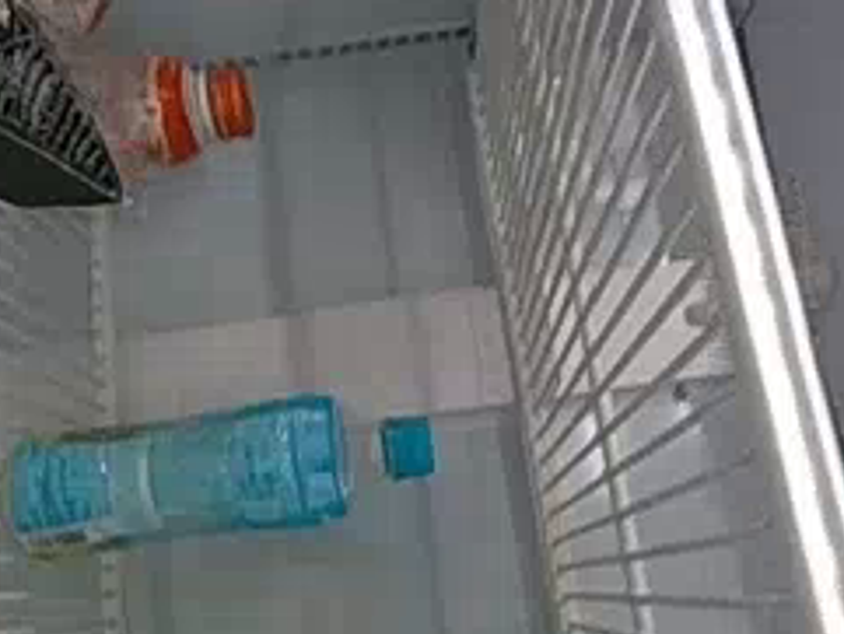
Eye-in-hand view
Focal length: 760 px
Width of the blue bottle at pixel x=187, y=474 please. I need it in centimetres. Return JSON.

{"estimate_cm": 5.6}

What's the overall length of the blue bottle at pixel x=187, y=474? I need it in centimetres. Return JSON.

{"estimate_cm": 16.0}

